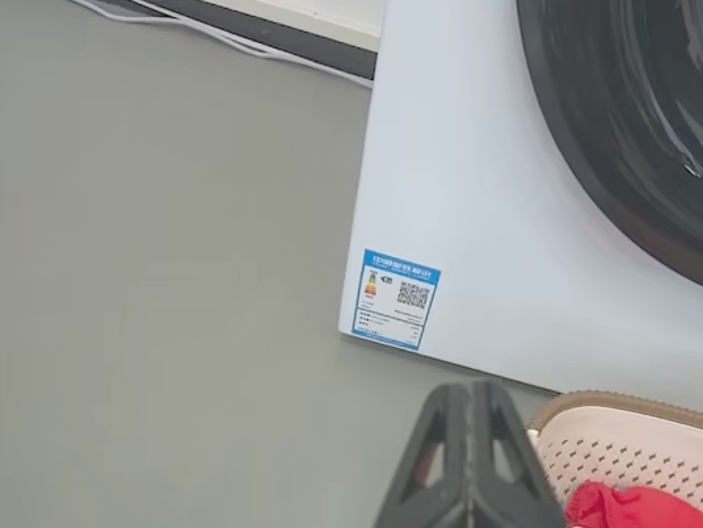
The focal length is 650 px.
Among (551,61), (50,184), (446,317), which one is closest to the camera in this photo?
(551,61)

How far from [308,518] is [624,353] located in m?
0.298

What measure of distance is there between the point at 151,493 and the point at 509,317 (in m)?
0.315

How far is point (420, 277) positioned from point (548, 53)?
0.228m

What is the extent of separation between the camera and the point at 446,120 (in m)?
0.437

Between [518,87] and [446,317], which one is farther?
[446,317]

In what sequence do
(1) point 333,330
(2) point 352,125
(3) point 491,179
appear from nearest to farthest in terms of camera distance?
1. (3) point 491,179
2. (1) point 333,330
3. (2) point 352,125

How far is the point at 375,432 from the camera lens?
563mm

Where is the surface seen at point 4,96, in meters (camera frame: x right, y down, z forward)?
(-0.410, -0.199, 0.865)

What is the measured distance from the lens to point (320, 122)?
91.2cm

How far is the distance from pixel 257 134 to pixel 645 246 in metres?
0.578

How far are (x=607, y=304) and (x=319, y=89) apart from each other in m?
0.608

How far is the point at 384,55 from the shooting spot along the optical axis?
42.3cm

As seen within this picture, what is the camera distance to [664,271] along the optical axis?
0.459 meters

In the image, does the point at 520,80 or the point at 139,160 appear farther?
the point at 139,160

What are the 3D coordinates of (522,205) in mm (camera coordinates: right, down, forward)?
(124, -43, 461)

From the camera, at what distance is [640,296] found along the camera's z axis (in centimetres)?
48.3

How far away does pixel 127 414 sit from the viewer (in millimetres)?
566

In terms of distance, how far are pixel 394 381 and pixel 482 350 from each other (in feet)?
0.295

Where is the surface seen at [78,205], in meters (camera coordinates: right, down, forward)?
(-0.284, -0.060, 0.744)

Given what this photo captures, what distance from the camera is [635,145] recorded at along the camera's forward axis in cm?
37.9

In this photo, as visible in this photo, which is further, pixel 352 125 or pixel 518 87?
pixel 352 125

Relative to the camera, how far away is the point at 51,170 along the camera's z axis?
77.9cm
